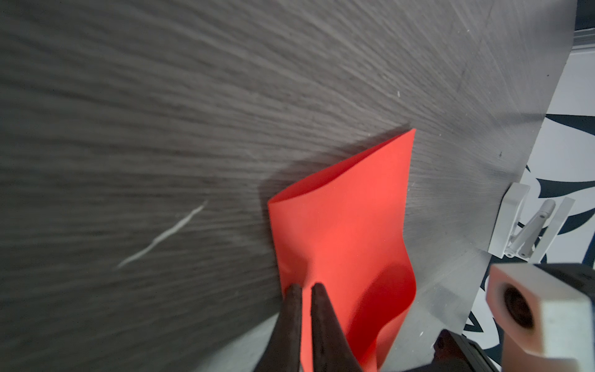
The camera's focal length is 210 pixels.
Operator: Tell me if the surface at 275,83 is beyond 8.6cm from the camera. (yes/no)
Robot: No
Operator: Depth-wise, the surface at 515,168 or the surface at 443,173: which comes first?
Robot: surface at 443,173
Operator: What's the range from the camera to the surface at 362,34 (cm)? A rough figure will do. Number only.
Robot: 8
